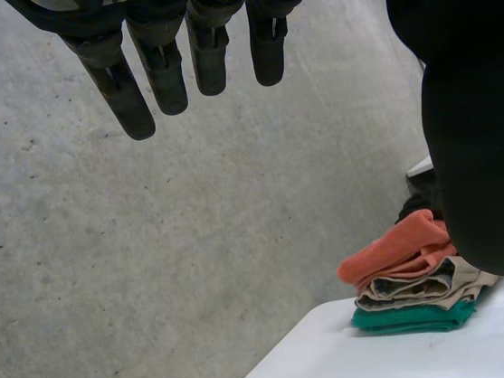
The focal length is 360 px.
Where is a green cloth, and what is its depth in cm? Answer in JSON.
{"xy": [420, 318], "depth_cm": 56.8}
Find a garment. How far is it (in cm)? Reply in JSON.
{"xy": [416, 244], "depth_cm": 55.4}
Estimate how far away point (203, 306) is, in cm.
72.8
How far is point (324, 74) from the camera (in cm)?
139.9
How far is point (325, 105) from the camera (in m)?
1.34
